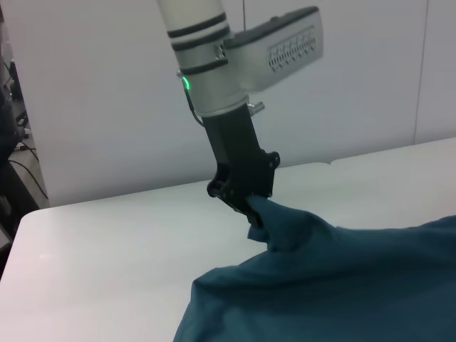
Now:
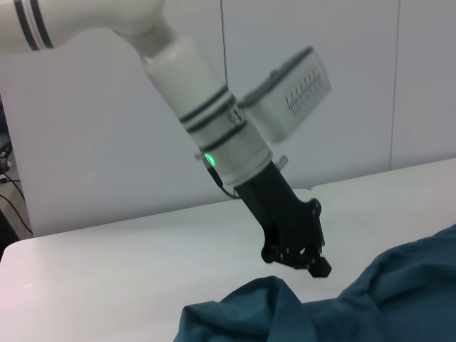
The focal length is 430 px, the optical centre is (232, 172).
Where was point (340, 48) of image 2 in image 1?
[366, 14]
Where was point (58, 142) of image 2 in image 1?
[72, 111]
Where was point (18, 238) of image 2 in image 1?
[37, 206]
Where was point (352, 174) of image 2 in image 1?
[373, 149]
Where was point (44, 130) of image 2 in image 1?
[57, 99]
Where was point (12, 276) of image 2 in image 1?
[27, 246]
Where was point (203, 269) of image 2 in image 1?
[217, 244]
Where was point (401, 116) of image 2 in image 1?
[428, 88]
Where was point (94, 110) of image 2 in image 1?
[107, 79]
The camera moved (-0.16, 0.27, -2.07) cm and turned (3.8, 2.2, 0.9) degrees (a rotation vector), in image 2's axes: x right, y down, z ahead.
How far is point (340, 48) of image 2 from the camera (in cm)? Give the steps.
In image 1: (366, 14)
Lens distortion: small
Without the rotation = (366, 14) rotated by (-3.8, -2.2, -0.9) degrees = (343, 45)
Parallax in x = 343 - 340 = 3 px, too small to triangulate
Depth by eye ≈ 85.8 cm
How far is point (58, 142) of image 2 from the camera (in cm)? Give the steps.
In image 1: (72, 111)
Lens distortion: small
Without the rotation = (72, 111) rotated by (-3.8, -2.2, -0.9) degrees = (53, 142)
Parallax in x = 53 - 58 = -5 px, too small to triangulate
Depth by eye ≈ 77.2 cm
